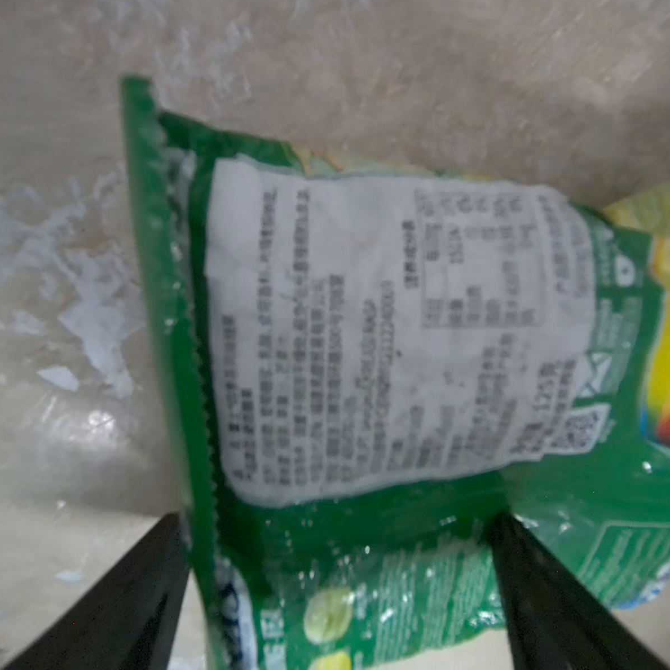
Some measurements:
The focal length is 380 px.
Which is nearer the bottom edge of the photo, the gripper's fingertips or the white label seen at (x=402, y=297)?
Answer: the gripper's fingertips
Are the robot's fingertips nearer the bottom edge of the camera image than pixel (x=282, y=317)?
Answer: yes
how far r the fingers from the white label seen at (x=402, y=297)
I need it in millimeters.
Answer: 65 millimeters
